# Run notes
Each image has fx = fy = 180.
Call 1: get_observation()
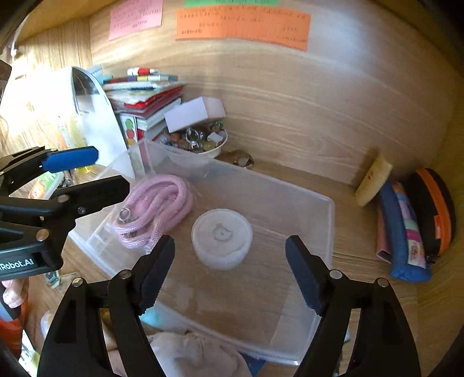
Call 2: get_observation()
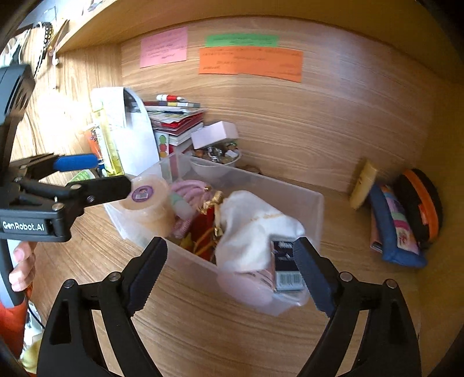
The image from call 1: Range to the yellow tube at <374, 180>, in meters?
0.221
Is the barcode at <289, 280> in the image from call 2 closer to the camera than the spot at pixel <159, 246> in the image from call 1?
no
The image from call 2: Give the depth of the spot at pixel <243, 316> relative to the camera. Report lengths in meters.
0.167
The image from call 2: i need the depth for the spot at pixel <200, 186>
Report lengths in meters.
0.300
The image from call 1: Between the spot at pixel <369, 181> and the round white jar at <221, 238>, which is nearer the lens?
round white jar at <221, 238>
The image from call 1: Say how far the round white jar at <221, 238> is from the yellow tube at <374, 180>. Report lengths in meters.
0.256
